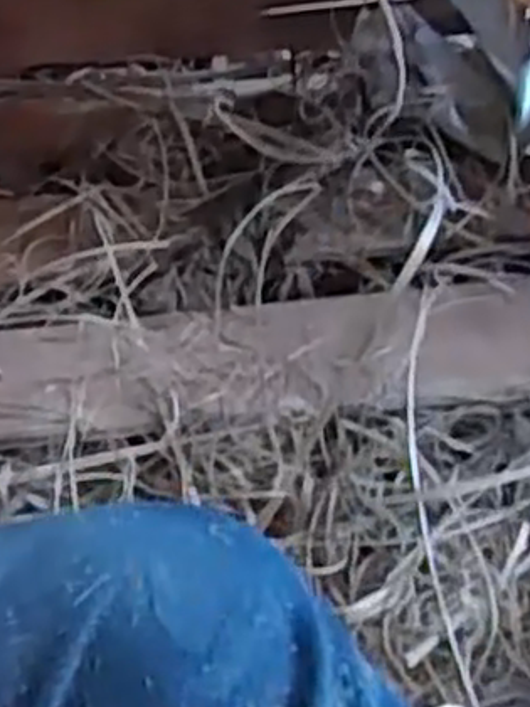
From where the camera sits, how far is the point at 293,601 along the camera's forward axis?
0.346 m

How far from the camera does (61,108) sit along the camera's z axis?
82.5cm

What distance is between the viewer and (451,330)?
0.672 metres

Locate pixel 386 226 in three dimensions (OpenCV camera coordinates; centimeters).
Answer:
(7.5, -8.0, 72.9)

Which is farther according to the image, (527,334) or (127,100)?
(127,100)

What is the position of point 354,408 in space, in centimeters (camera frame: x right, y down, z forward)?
(4.9, 3.0, 65.7)

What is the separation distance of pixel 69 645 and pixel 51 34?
1.918 ft

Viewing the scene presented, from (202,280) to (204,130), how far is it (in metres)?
0.125

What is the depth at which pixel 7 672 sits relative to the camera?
12.18 inches

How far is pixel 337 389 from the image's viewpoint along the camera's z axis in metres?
0.658

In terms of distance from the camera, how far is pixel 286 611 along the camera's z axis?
1.122ft

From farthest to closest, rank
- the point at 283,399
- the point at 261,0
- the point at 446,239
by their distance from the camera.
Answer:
the point at 261,0
the point at 446,239
the point at 283,399

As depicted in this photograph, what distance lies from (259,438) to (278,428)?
0.014 meters

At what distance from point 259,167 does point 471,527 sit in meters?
0.261

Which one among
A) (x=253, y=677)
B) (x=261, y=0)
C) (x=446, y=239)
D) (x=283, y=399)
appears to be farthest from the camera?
(x=261, y=0)

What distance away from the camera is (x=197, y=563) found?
1.099 feet

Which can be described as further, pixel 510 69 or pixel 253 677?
pixel 510 69

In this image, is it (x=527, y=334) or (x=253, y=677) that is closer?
(x=253, y=677)

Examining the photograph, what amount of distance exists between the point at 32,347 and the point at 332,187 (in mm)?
224

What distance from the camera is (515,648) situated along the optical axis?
0.605 m

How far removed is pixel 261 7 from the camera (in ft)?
2.676

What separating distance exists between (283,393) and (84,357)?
115 millimetres

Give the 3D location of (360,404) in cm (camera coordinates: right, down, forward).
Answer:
(5.3, 2.8, 65.6)
